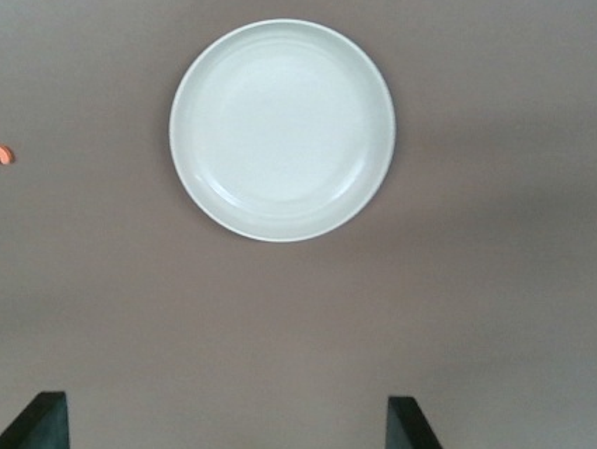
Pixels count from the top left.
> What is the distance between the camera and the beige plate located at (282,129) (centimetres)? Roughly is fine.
About 50 cm from the camera.
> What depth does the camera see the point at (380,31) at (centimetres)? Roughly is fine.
About 48 cm from the camera.
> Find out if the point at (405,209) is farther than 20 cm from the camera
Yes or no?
Yes
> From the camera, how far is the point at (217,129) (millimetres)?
Roughly 490 mm.
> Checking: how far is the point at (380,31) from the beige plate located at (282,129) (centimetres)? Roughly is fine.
~12 cm
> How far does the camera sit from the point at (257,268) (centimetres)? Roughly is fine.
Estimated at 54 cm.
